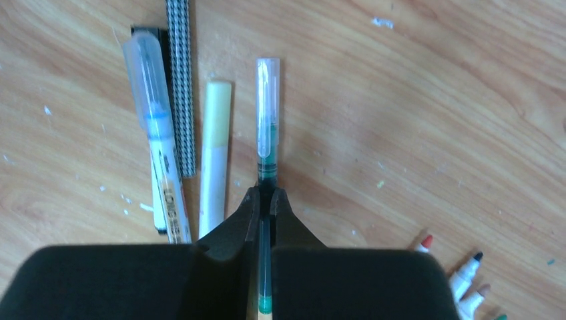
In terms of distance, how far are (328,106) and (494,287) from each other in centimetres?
14.4

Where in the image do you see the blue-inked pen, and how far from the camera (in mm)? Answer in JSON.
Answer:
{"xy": [157, 133], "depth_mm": 126}

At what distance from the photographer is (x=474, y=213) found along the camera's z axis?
5.91 inches

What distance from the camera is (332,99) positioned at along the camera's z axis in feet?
0.45

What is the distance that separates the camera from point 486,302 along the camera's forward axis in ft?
0.55

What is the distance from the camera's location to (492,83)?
0.428 ft

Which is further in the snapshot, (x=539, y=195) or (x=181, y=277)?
(x=539, y=195)

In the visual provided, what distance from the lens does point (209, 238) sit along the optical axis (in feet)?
0.27

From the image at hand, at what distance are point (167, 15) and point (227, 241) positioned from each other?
100 millimetres

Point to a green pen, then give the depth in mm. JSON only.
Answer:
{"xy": [269, 170], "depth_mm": 144}

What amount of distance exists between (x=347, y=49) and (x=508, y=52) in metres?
0.07

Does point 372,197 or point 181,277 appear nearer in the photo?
point 181,277

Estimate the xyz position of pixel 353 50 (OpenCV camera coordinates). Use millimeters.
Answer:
(33, -49, 129)

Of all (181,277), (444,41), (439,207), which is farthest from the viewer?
(439,207)

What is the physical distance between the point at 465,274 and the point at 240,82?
0.16 meters

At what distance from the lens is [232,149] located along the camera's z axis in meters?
0.15

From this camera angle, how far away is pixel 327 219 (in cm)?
15.6

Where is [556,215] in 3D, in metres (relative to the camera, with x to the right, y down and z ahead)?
(0.144, 0.030, 0.148)

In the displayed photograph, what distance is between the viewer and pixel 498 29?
124 millimetres
